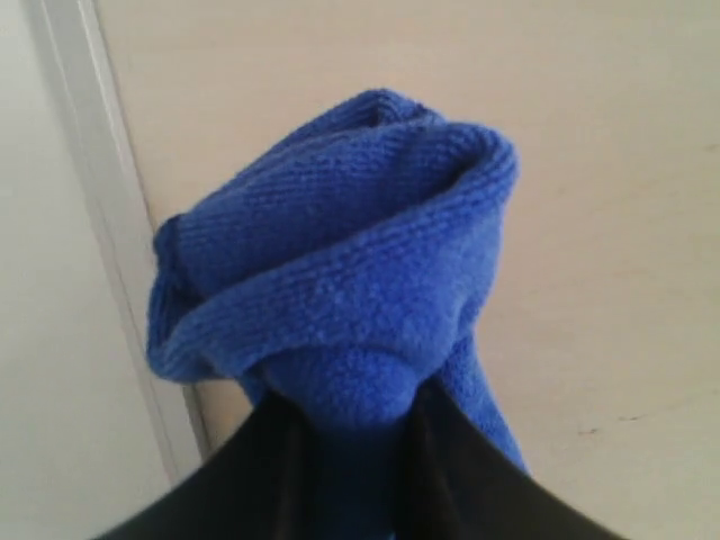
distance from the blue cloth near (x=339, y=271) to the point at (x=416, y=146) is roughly 27mm
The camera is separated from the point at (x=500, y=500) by 68mm.
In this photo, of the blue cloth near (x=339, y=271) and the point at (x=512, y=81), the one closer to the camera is the blue cloth near (x=339, y=271).
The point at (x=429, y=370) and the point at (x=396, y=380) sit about 8mm from each other.
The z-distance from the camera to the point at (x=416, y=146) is 93mm.
